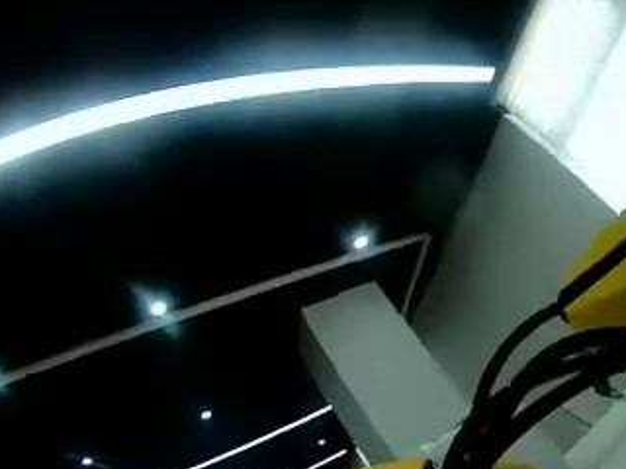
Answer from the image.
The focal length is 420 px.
(1) Any idea how far point (501, 122) is from point (523, 122) (centimetres)? A rough figure will do. Say it as you would aloud.
Solution: twenty-two centimetres
(2) Any idea how far point (106, 180) is from point (439, 280) (centimetres)? A rough figure will do. Say it as you would aloud.
Solution: three hundred thirty-three centimetres
(3) Any idea how far point (615, 116) is from point (593, 194) (centimetres)? A rough figure will do. Say it as you would aloud.
Solution: fifty-six centimetres
(4) Looking at this photo, what's the depth of point (615, 116) (centimetres)? A rough figure will do. Say it as you would aloud.
Solution: one hundred ninety-eight centimetres
(5) I'm trying to figure out if point (106, 180) or point (523, 122) is closer to the camera. Which?
Solution: point (106, 180)
(6) Estimate the distance from the camera to point (501, 122). Answer in centimetres. A rough figure will do. Say it as you would aloud.
Solution: two hundred eighty-nine centimetres
(7) Are the camera and point (439, 280) separated by more than 870 centimetres?
Solution: nope
(8) Give the depth of point (593, 194) relative to the camera. Answer in centimetres. A rough figure will do. Say it as you would aloud.
Solution: two hundred twenty-four centimetres
